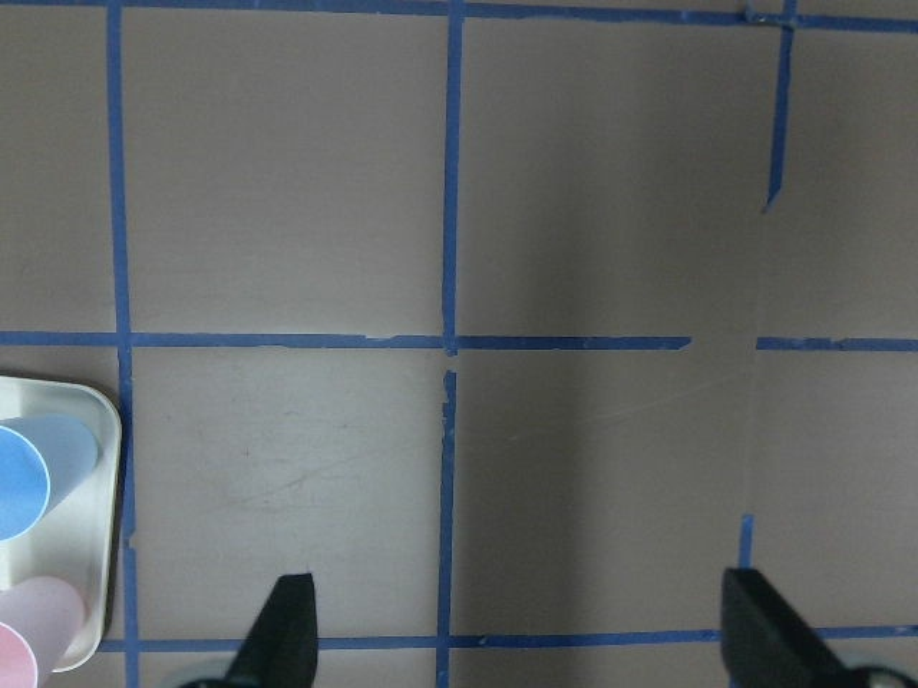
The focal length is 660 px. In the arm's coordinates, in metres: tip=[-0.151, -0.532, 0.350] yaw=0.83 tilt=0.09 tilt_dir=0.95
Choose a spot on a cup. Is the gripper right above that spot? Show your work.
Cup: at (49, 452)
Where the gripper would land: (437, 378)
Error right in the picture ≈ -0.264 m
Error up in the picture ≈ -0.037 m
Picture right, in the arm's axes = (cos(yaw), sin(yaw)) = (cos(0.83), sin(0.83)) = (0.675, 0.738)
Picture up, in the arm's axes = (-sin(yaw), cos(yaw)) = (-0.738, 0.675)
Move = error right × picture right + error up × picture up = -0.264 × (0.675, 0.738) + (-0.037) × (-0.738, 0.675) = (-0.151, -0.220) m
Target = tip + move = (-0.151, -0.532) + (-0.151, -0.220) = (-0.302, -0.752) m
Distance to move = √((-0.151)² + (-0.220)²) = 0.267 m
Lined up (within 0.02 m)? 0.267 ≥ 0.02, so no
